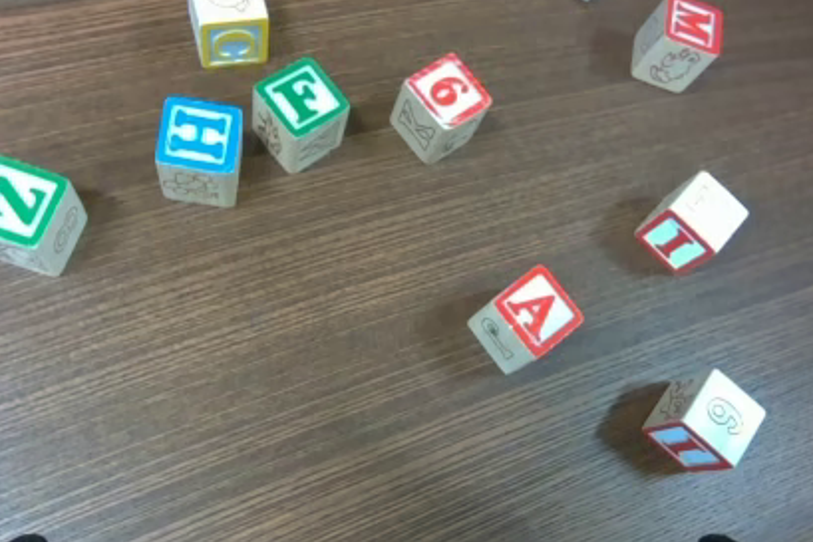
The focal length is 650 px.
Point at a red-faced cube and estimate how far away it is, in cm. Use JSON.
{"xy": [442, 102], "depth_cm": 27.2}
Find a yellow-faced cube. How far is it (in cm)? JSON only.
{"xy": [239, 30], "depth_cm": 27.0}
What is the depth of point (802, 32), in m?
0.372
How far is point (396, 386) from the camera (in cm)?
26.8
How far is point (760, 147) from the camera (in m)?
0.342
